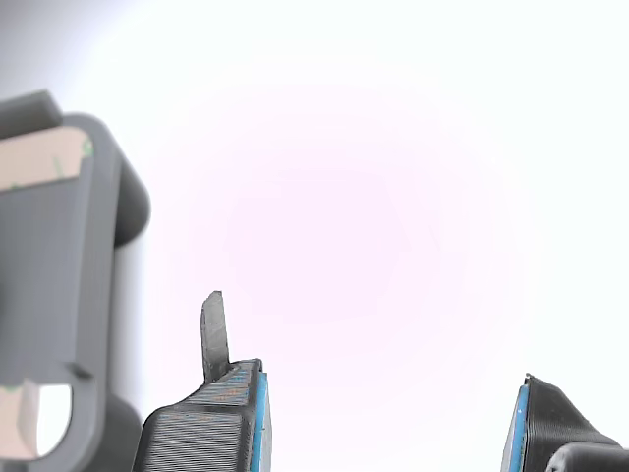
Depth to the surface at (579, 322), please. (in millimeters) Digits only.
283
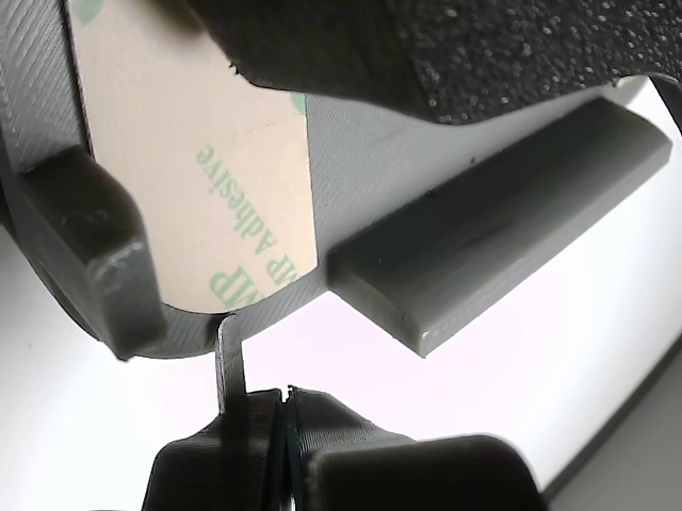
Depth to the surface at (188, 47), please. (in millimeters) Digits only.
76
